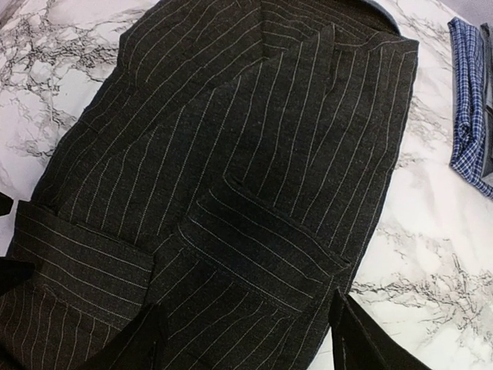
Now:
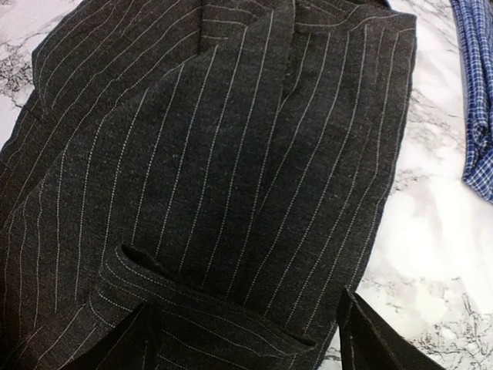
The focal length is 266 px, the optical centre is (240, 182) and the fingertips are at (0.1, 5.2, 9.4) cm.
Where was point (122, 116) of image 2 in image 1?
[227, 90]
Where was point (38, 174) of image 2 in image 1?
[131, 132]
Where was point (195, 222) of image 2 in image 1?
[269, 170]
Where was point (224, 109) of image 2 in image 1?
[288, 97]
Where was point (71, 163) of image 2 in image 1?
[187, 118]
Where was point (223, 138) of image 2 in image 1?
[287, 116]
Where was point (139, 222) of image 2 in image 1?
[228, 167]
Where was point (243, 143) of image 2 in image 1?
[300, 121]
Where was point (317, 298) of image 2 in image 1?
[346, 237]
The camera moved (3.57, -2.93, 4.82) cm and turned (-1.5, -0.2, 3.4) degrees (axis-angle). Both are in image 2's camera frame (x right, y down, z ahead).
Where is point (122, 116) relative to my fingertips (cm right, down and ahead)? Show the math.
Match in image 1: (227, 90)
Lens distortion: too large to triangulate
Depth by eye ≈ 9.6 cm
Right of the camera ≈ -4.7 cm
Down from the camera ≈ -2.6 cm
Offset = (right, down, depth) - fingertips = (-4.7, -2.6, 9.6) - (0.1, 5.2, 9.4) = (-4.8, -7.8, 0.2) cm
Between the fingers? no
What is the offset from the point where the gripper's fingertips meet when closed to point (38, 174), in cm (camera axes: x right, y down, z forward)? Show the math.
Match in image 1: (131, 132)
Lens distortion: too large to triangulate
Depth by eye ≈ 11.7 cm
Right of the camera ≈ -11.1 cm
Down from the camera ≈ -0.5 cm
Offset = (right, down, depth) - fingertips = (-11.1, -0.5, 11.7) - (0.1, 5.2, 9.4) = (-11.2, -5.7, 2.3) cm
Between the fingers? no
